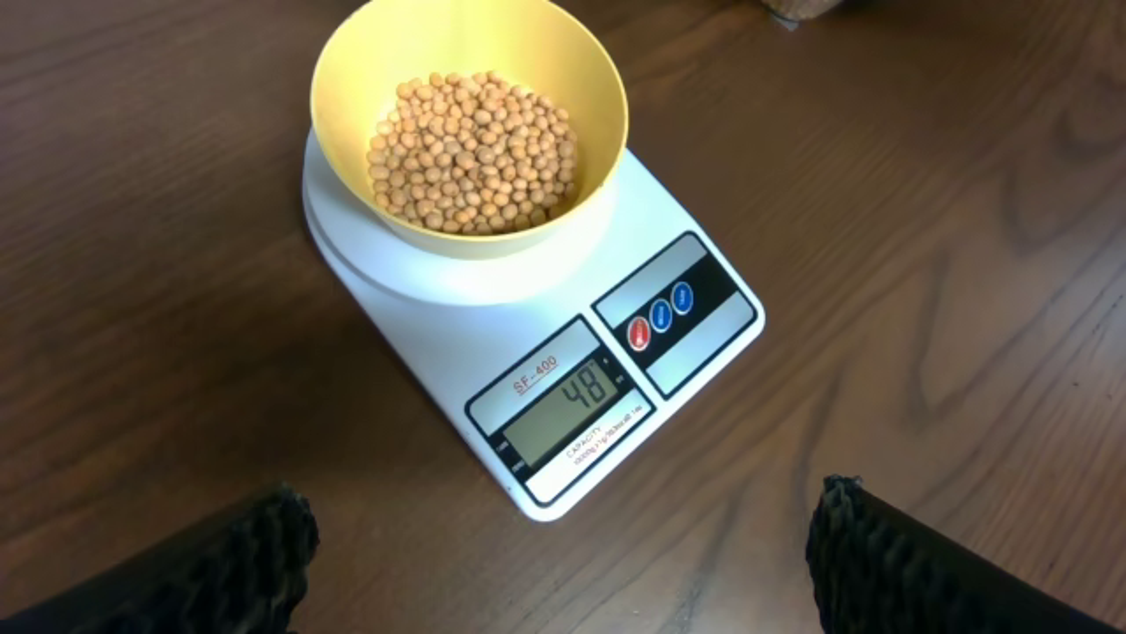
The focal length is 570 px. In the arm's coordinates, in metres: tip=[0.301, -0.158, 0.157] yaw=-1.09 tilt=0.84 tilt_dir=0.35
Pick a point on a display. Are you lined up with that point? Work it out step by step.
Display: at (584, 393)
Spot straight below the gripper: (511, 535)
Offset right in the image ≈ 0.030 m
Offset up in the image ≈ 0.059 m
Image right, in the arm's axes = (cos(yaw), sin(yaw)) = (cos(-1.09), sin(-1.09)) = (0.462, -0.887)
Image up, in the arm's axes = (-sin(yaw), cos(yaw)) = (0.887, 0.462)
Move = offset right × image right + offset up × image up = 0.030 × (0.462, -0.887) + 0.059 × (0.887, 0.462) = (0.066, 0.001) m
Target = tip + move = (0.301, -0.158) + (0.066, 0.001) = (0.367, -0.157) m
Distance to move = √(0.066² + 0.001²) = 0.066 m
Lined up (within 0.02 m)? 0.066 ≥ 0.02, so no
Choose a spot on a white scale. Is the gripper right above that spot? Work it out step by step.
White scale: at (560, 340)
Spot straight below the gripper: (511, 535)
Offset right in the image ≈ 0.018 m
Offset up in the image ≈ 0.082 m
Image right, in the arm's axes = (cos(yaw), sin(yaw)) = (cos(-1.09), sin(-1.09)) = (0.462, -0.887)
Image up, in the arm's axes = (-sin(yaw), cos(yaw)) = (0.887, 0.462)
Move = offset right × image right + offset up × image up = 0.018 × (0.462, -0.887) + 0.082 × (0.887, 0.462) = (0.081, 0.022) m
Target = tip + move = (0.301, -0.158) + (0.081, 0.022) = (0.382, -0.136) m
Distance to move = √(0.081² + 0.022²) = 0.084 m
Lined up (within 0.02 m)? 0.084 ≥ 0.02, so no
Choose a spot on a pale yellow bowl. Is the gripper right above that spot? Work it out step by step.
Pale yellow bowl: at (405, 41)
Spot straight below the gripper: (511, 535)
Offset right in the image ≈ -0.057 m
Offset up in the image ≈ 0.195 m
Image right, in the arm's axes = (cos(yaw), sin(yaw)) = (cos(-1.09), sin(-1.09)) = (0.462, -0.887)
Image up, in the arm's axes = (-sin(yaw), cos(yaw)) = (0.887, 0.462)
Move = offset right × image right + offset up × image up = -0.057 × (0.462, -0.887) + 0.195 × (0.887, 0.462) = (0.147, 0.141) m
Target = tip + move = (0.301, -0.158) + (0.147, 0.141) = (0.448, -0.017) m
Distance to move = √(0.147² + 0.141²) = 0.204 m
Lined up (within 0.02 m)? 0.204 ≥ 0.02, so no
